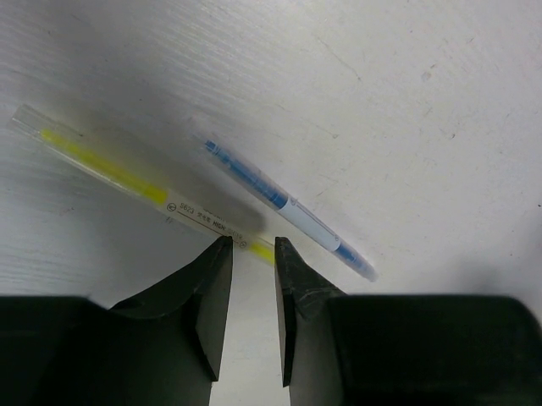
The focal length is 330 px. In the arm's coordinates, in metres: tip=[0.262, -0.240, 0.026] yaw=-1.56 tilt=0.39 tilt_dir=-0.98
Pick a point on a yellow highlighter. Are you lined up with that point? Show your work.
Yellow highlighter: pixel (29, 122)
Where the gripper would land: (244, 225)
Error right in the picture ≈ -0.068 m
Error up in the picture ≈ 0.062 m
Picture right, in the arm's axes = (cos(yaw), sin(yaw)) = (cos(-1.56), sin(-1.56)) = (0.011, -1.000)
Picture up, in the arm's axes = (-sin(yaw), cos(yaw)) = (1.000, 0.011)
Move = error right · picture right + error up · picture up = -0.068 · (0.011, -1.000) + 0.062 · (1.000, 0.011) = (0.061, 0.069) m
Goal = tip + move = (0.262, -0.240) + (0.061, 0.069) = (0.323, -0.171) m
Distance to move = √(0.061² + 0.069²) = 0.092 m
Lined up (within 0.02 m)? 0.092 ≥ 0.02, so no
